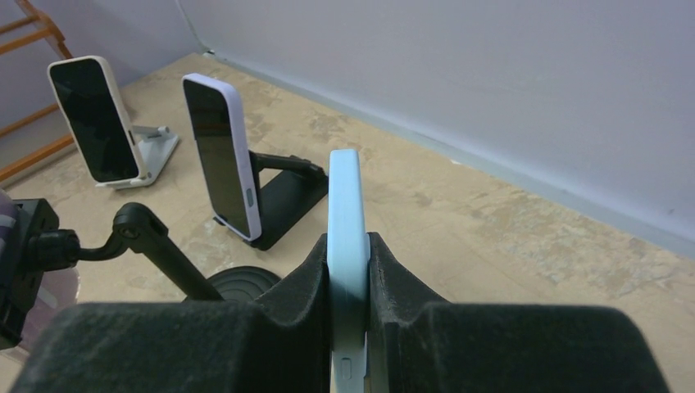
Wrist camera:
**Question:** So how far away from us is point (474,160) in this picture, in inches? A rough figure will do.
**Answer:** Maybe 16 in.

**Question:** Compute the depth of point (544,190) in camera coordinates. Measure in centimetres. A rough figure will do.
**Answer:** Approximately 37 cm.

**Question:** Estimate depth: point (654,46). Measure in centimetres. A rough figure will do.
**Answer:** Looks like 25 cm.

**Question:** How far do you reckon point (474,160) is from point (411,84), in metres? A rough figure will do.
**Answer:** ~0.12 m

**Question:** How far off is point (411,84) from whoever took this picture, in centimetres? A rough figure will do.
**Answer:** 43 cm.

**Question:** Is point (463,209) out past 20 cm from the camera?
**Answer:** Yes.

